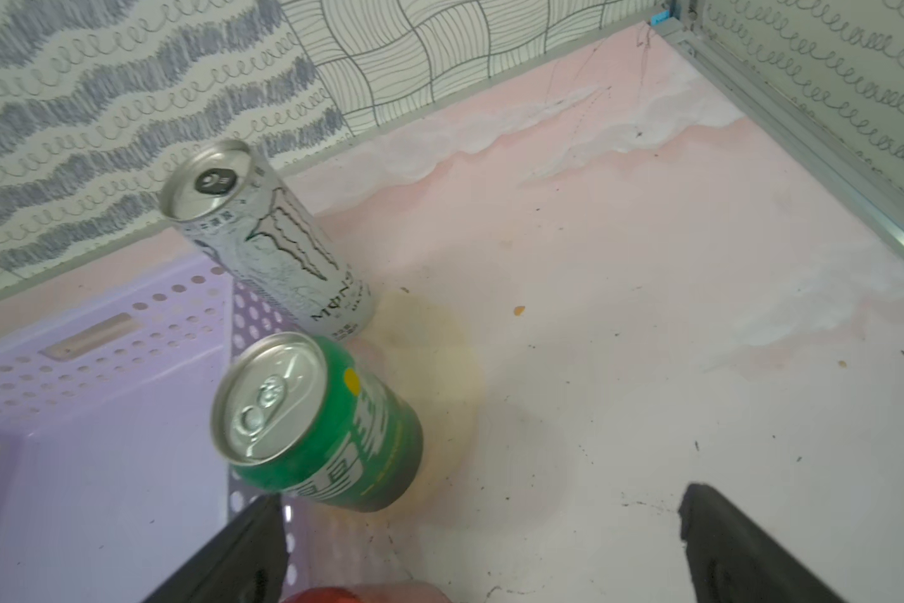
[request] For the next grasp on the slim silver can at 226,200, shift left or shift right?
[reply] Confirmed: left.
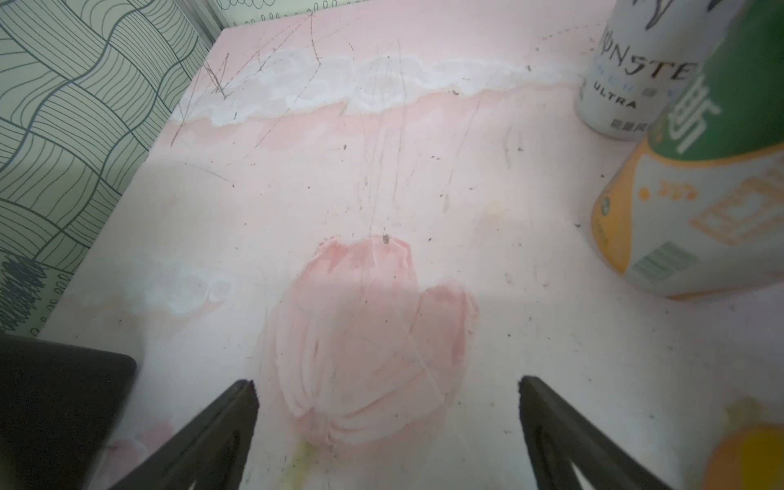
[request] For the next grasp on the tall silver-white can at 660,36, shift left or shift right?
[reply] Confirmed: right.
